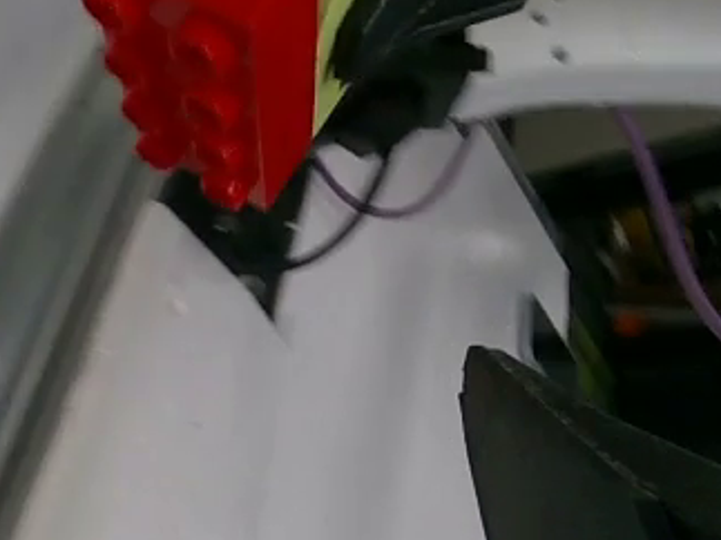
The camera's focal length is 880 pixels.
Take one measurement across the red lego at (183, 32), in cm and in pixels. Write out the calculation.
Actual span ≈ 3.5 cm
Endpoints: (106, 32), (315, 32)
Span in pixels = 315 − 106 = 209 px
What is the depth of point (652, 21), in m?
0.42
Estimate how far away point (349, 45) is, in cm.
17.4
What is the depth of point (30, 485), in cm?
36.0
